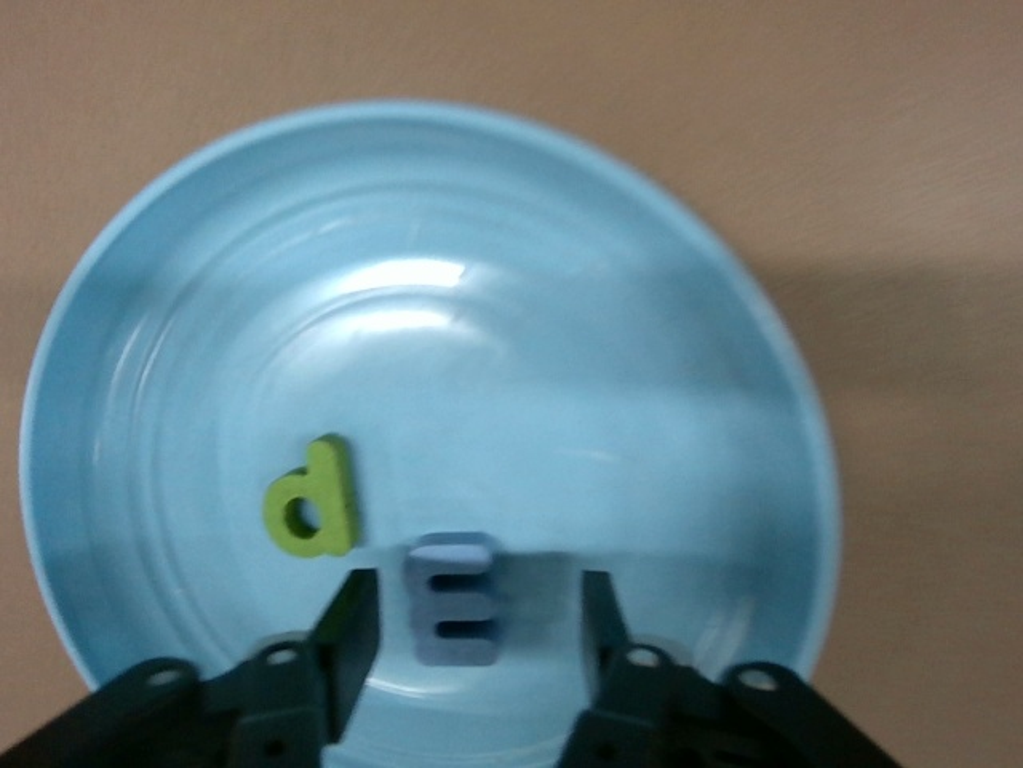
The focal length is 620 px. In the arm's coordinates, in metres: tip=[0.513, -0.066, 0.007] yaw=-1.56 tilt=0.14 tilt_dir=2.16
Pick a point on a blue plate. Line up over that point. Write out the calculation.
Blue plate: pixel (445, 287)
Spot straight below the gripper: (479, 620)
Offset right in the image ~ -0.006 m
Offset up in the image ~ 0.088 m
Image right, in the arm's axes = (cos(yaw), sin(yaw)) = (cos(-1.56), sin(-1.56)) = (0.011, -1.000)
Image up, in the arm's axes = (-sin(yaw), cos(yaw)) = (1.000, 0.011)
Move = offset right * image right + offset up * image up = -0.006 * (0.011, -1.000) + 0.088 * (1.000, 0.011) = (0.088, 0.007) m
Goal = tip + move = (0.513, -0.066) + (0.088, 0.007) = (0.601, -0.059) m
Length of the move = sqrt(0.088**2 + 0.007**2) = 0.088 m
Lined up before moving (within 0.02 m)? 0.088 >= 0.02, so no
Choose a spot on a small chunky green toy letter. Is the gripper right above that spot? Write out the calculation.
Small chunky green toy letter: pixel (322, 484)
Spot straight below the gripper: (479, 620)
Offset right in the image ~ -0.041 m
Offset up in the image ~ 0.038 m
Image right, in the arm's axes = (cos(yaw), sin(yaw)) = (cos(-1.56), sin(-1.56)) = (0.011, -1.000)
Image up, in the arm's axes = (-sin(yaw), cos(yaw)) = (1.000, 0.011)
Move = offset right * image right + offset up * image up = -0.041 * (0.011, -1.000) + 0.038 * (1.000, 0.011) = (0.038, 0.041) m
Goal = tip + move = (0.513, -0.066) + (0.038, 0.041) = (0.551, -0.025) m
Length of the move = sqrt(0.038**2 + 0.041**2) = 0.056 m
Lined up (within 0.02 m)? 0.056 >= 0.02, so no
